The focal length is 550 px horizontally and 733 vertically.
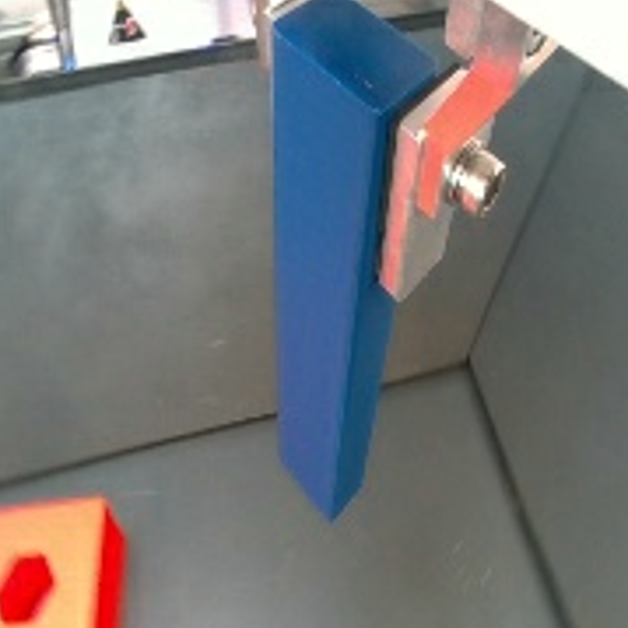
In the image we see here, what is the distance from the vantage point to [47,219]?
1.322 ft

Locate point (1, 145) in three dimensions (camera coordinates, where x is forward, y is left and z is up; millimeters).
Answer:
(394, 224, 91)

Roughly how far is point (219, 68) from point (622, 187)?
30.8 centimetres

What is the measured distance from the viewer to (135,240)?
41.3 cm

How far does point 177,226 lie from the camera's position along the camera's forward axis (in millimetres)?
417

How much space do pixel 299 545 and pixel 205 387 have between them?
0.117 metres

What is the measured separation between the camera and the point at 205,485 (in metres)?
0.421

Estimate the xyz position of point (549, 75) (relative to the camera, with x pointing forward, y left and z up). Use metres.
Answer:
(0.450, -0.194, 0.148)

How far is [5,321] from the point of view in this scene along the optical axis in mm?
405

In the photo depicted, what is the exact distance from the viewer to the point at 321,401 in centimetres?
18.0

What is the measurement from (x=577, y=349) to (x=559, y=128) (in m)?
0.147

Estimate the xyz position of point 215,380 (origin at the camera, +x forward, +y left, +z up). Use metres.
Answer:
(0.434, 0.077, -0.039)

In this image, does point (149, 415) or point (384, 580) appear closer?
point (384, 580)

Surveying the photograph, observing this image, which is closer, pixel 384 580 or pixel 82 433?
pixel 384 580

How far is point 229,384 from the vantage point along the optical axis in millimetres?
436

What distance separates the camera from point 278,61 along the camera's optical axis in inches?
5.03

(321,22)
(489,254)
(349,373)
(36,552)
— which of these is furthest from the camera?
(489,254)

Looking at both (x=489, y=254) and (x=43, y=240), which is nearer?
(x=43, y=240)

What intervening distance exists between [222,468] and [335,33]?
0.342 metres

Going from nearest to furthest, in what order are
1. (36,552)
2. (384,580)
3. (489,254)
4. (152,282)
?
(36,552) → (384,580) → (152,282) → (489,254)

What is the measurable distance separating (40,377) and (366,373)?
1.082ft

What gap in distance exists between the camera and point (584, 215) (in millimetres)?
421

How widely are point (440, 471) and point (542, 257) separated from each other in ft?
0.500
